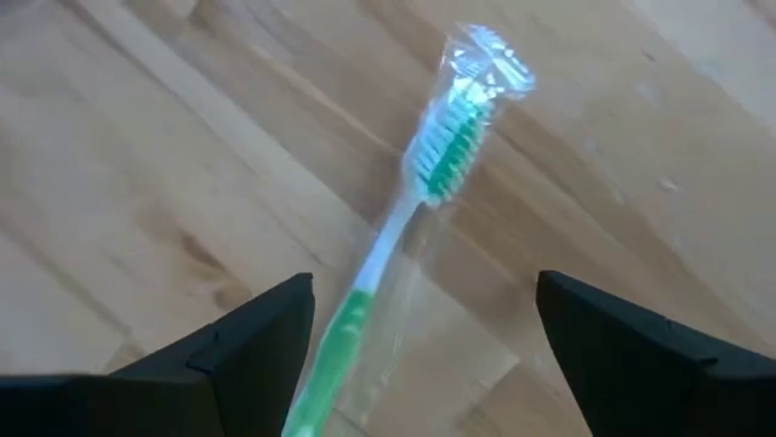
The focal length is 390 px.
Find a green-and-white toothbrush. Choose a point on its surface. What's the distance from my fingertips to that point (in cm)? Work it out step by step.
Where the fingertips would meet: pixel (434, 284), depth ≈ 10.9 cm
Green-and-white toothbrush: pixel (438, 162), depth ≈ 10.8 cm
Ahead = object depth - fingertip depth = 10.8 - 10.9 = -0.1 cm
Right of the fingertips ≈ 0.1 cm
Down from the fingertips ≈ -3.4 cm
Total distance = √(ahead² + right² + down²) = √((-0.1)² + 0.1² + (-3.4)²) = 3.4 cm
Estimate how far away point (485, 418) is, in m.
0.124
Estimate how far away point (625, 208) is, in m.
0.106
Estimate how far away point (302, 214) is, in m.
0.122
